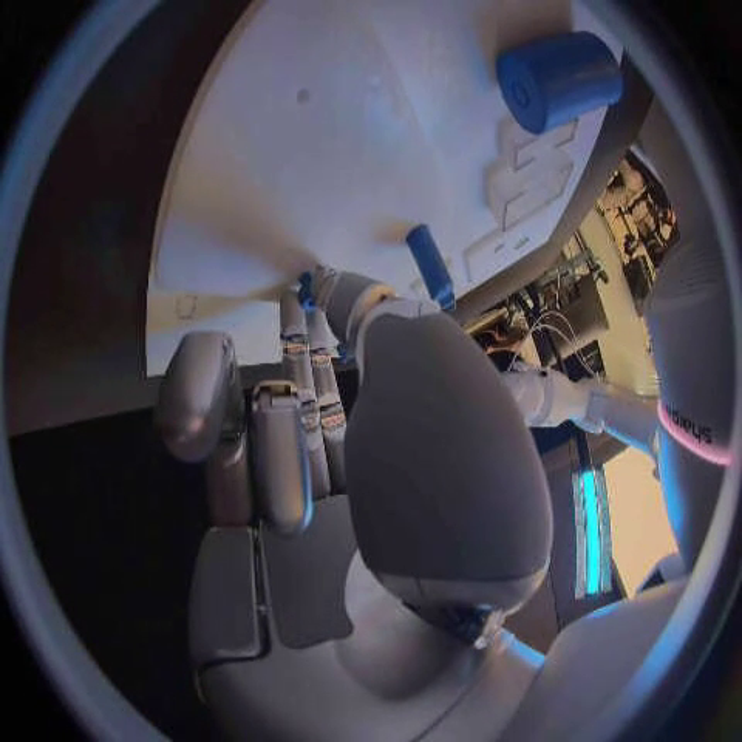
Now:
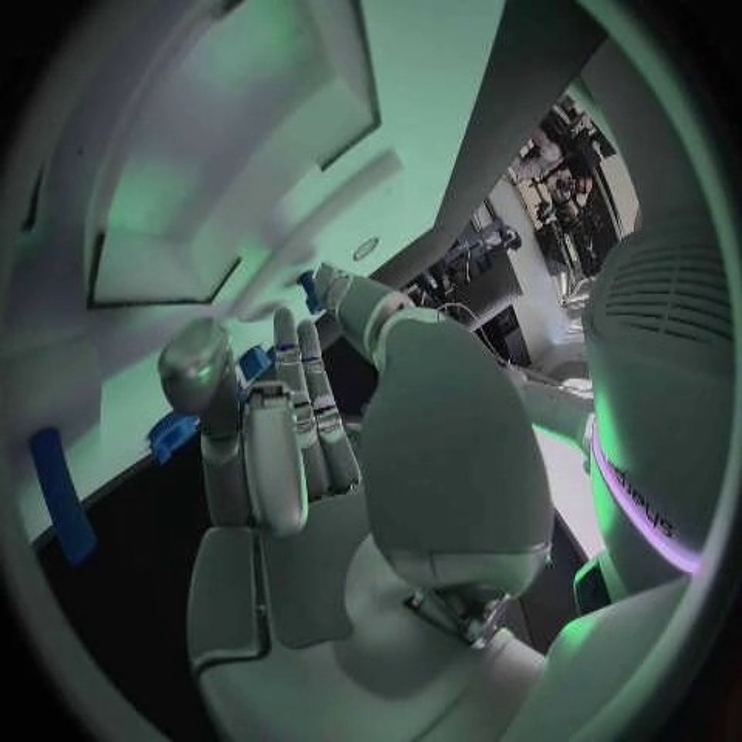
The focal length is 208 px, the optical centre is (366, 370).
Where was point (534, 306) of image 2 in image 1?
[619, 347]
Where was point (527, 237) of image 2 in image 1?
[616, 271]
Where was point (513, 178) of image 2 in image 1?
[601, 208]
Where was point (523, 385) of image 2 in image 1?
[606, 395]
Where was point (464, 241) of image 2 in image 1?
[556, 268]
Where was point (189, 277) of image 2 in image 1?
[511, 216]
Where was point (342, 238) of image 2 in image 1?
[519, 232]
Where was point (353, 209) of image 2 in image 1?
[530, 218]
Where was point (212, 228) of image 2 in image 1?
[523, 206]
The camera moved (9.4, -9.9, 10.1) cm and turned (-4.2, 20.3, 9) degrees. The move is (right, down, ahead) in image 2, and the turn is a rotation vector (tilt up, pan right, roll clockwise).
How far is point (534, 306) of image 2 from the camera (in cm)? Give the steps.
Match in image 1: (619, 347)
Lens distortion: too large to triangulate
Estimated depth ≈ 224.3 cm
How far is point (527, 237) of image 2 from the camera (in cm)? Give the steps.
Match in image 1: (616, 271)
Lens distortion: too large to triangulate
Estimated depth ≈ 199.4 cm
